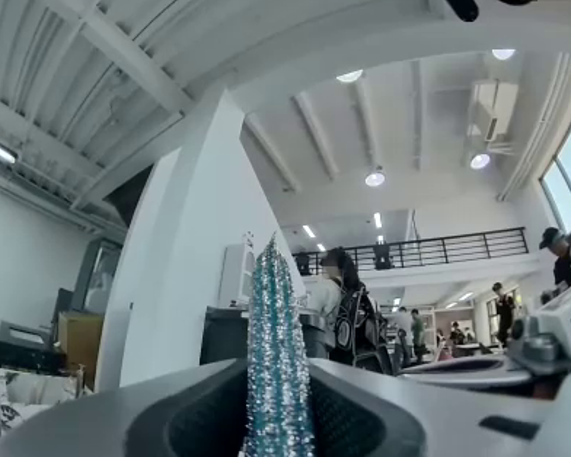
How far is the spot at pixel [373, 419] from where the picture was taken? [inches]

It's 1.9 in away.

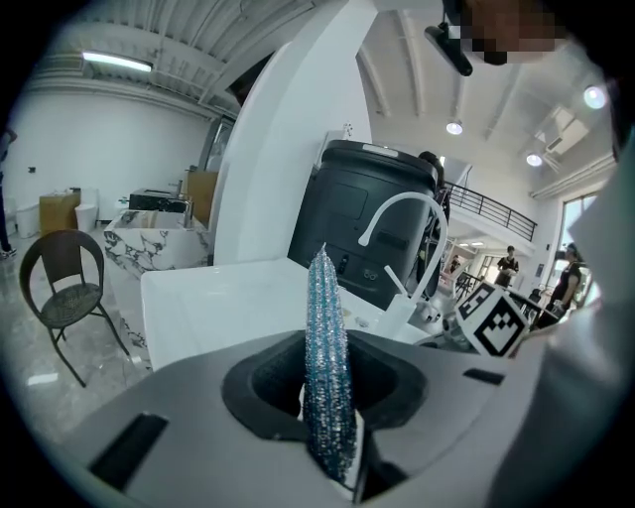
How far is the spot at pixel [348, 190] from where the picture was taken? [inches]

It's 22.5 in away.

